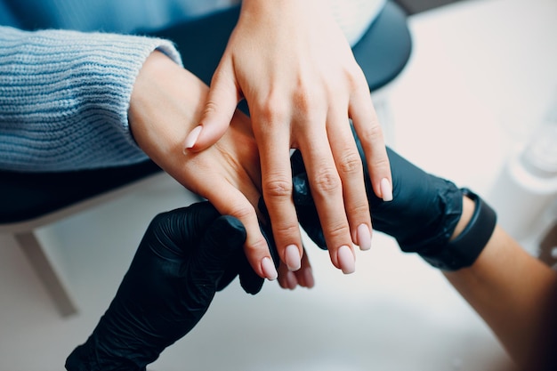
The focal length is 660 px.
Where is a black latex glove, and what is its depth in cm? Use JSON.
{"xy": [398, 216], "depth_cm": 49.2}
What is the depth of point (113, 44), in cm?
47.7
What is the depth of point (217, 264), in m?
0.44
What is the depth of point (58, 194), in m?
0.53
